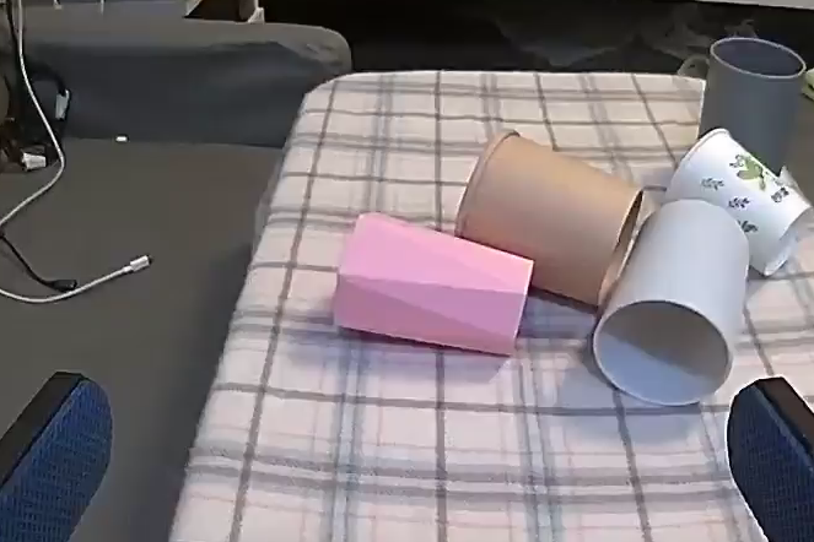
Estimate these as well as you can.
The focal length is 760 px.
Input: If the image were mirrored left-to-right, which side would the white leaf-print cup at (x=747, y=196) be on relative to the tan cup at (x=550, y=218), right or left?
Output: left
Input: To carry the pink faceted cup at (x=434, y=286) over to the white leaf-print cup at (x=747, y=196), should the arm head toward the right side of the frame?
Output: yes
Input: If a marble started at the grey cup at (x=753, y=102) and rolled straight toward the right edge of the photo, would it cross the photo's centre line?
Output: no
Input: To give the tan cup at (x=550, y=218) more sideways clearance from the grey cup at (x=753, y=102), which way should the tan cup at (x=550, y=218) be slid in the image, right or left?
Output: left
